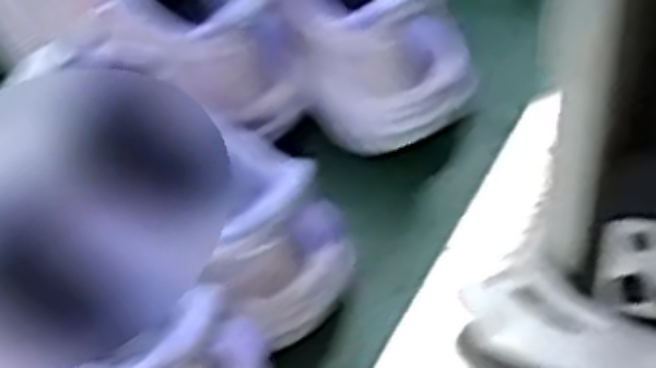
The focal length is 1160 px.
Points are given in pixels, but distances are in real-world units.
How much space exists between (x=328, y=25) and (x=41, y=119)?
0.146 m

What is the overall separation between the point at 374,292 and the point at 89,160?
177 millimetres

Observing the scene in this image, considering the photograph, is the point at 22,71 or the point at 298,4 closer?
the point at 22,71

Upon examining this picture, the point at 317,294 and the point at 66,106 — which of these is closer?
the point at 66,106

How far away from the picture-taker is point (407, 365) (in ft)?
1.671

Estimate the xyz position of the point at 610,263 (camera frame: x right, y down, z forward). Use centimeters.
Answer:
(11.9, 3.3, 47.6)

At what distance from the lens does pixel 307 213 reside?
0.514 metres

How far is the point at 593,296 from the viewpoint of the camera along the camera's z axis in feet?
1.585

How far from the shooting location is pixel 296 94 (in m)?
0.595

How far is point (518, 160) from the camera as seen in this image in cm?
53.2

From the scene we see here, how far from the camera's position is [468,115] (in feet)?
1.967

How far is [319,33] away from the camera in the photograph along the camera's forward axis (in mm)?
554

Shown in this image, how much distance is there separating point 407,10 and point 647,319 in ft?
0.594

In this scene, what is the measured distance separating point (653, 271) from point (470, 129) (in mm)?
159

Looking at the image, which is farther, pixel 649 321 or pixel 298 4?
pixel 298 4

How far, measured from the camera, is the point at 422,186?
0.601 m

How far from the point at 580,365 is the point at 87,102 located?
0.719 feet

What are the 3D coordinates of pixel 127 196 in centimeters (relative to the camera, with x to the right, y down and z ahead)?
(-7.8, 0.5, 47.3)

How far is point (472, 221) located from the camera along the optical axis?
20.98 inches

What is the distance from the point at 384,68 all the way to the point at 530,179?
87 millimetres

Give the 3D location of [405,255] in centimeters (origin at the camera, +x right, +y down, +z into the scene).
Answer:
(4.0, 3.7, 59.5)
